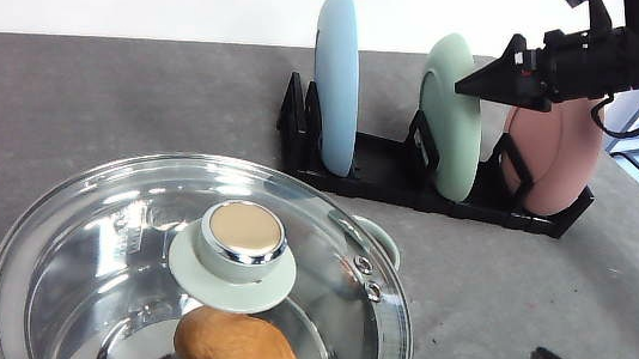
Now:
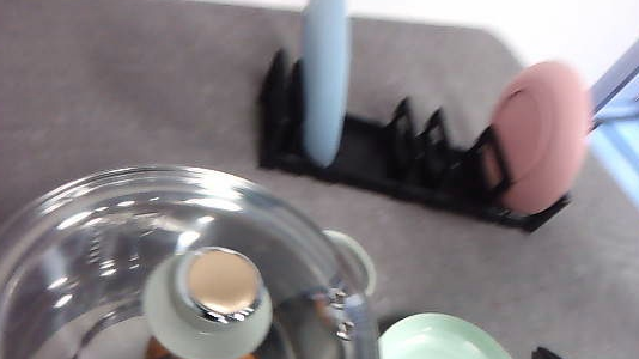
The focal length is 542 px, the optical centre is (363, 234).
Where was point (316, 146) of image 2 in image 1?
[334, 156]
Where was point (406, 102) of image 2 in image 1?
[419, 114]
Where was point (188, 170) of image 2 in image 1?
[212, 158]
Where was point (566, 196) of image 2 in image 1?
[588, 191]
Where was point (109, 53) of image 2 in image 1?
[135, 90]
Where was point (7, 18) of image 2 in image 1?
[40, 64]
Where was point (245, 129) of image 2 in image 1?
[266, 151]
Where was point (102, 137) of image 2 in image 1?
hidden
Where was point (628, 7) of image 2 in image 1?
hidden
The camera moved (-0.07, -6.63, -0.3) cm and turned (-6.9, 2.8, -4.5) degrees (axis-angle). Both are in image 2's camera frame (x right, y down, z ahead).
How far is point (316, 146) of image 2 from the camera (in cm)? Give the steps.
Same point in image 1: (334, 156)
Lens distortion: small
Corrected for the turn = (334, 156) rotated by (6.9, -2.8, 4.5) degrees = (315, 84)
Shift in y = 84 - 146 = -62 px
Pixels from centre = 84 - 234 = -150 px
Depth = (focal length * move down - pixels from centre * move ahead) / shift = (542 * (-6.63) - (-150) * (-0.3)) / (-62) = (-3593.46 - 45) / (-62) = -3638.46 / (-62) = 58.7 cm
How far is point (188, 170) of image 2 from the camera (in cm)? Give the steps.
Same point in image 1: (212, 158)
Lens distortion: small
Corrected for the turn = (212, 158) rotated by (6.9, -2.8, 4.5) degrees = (188, 75)
Shift in y = 75 - 170 = -95 px
Pixels from centre = 75 - 234 = -159 px
Depth = (focal length * move down - pixels from centre * move ahead) / shift = (542 * (-6.63) - (-159) * (-0.3)) / (-95) = (-3593.46 - 47.7) / (-95) = -3641.16 / (-95) = 38.3 cm
